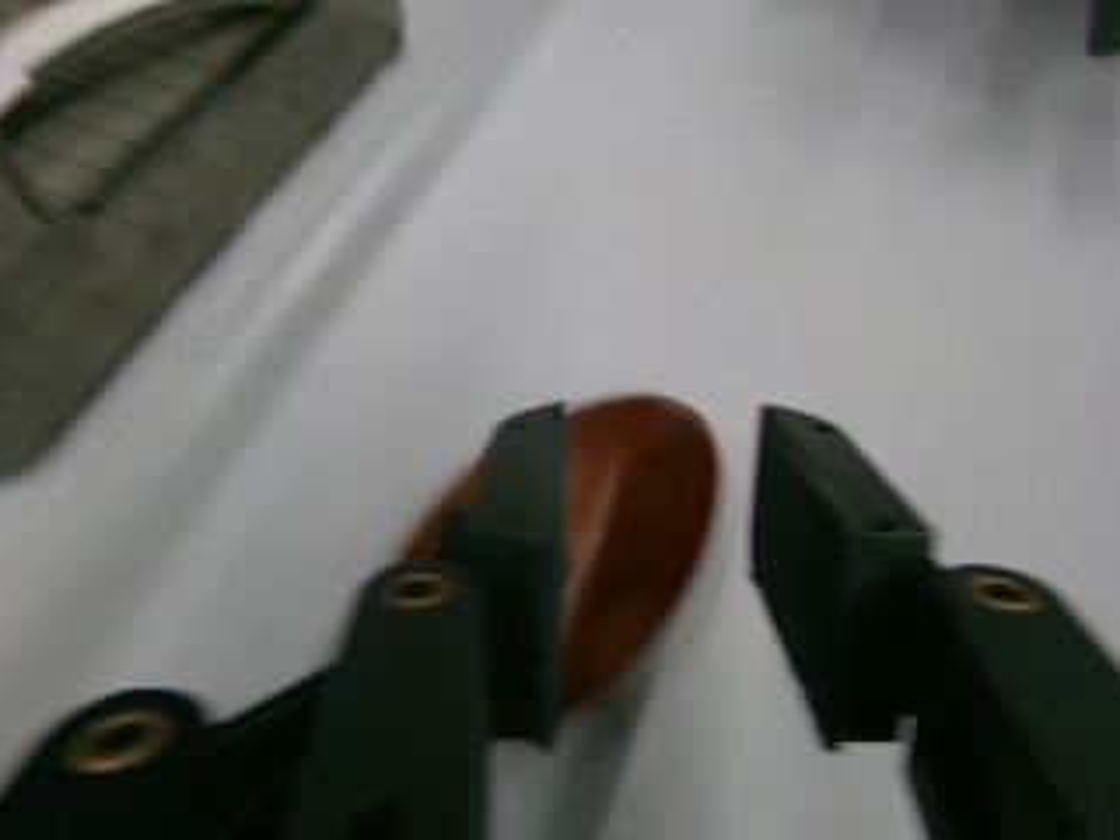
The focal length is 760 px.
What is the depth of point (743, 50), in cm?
21.9
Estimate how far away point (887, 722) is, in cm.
7.6
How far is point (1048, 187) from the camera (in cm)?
20.3
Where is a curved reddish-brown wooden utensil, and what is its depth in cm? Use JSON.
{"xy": [642, 453], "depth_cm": 10.9}
